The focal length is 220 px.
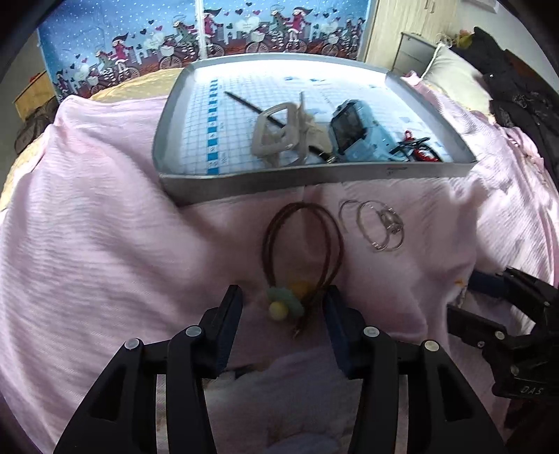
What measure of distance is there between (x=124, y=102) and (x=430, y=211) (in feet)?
1.289

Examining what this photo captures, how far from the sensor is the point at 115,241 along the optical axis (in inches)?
4.42

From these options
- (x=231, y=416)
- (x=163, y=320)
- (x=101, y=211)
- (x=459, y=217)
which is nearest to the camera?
(x=231, y=416)

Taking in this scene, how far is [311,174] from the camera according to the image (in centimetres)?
14.2

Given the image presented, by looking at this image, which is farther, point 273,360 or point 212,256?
point 212,256

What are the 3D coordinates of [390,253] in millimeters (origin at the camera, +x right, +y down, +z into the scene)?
(78, 13, 138)

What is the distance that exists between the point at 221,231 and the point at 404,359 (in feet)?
0.402

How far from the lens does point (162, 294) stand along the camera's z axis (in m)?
0.105

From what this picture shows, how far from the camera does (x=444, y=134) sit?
0.214 meters

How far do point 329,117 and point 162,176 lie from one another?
0.182m

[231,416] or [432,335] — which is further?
[432,335]

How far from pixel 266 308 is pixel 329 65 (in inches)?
14.24

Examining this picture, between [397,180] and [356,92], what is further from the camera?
[356,92]

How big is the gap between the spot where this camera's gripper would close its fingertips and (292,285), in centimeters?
1.5

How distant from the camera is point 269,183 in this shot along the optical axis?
0.470 ft

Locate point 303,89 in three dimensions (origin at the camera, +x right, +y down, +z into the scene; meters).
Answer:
(0.030, -0.192, 0.234)

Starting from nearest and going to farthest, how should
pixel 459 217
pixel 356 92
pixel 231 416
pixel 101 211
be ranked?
pixel 231 416 < pixel 101 211 < pixel 459 217 < pixel 356 92

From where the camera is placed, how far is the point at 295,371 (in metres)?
0.093

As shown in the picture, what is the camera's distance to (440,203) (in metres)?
0.159

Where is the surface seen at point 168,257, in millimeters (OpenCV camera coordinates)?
(-68, 13, 117)

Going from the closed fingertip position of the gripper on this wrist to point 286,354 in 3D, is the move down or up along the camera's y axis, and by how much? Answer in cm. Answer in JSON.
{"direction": "down", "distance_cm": 2.7}

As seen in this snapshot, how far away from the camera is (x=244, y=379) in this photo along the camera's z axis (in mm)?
87

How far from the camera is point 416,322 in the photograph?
9.6 cm

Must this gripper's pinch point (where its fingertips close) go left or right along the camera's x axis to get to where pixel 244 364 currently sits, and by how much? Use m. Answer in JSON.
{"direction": "left", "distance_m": 0.018}

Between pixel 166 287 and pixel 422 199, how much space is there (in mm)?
211

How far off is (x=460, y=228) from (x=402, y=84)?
0.921 feet

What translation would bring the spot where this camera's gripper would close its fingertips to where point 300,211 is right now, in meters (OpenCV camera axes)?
(0.013, -0.051, 0.014)
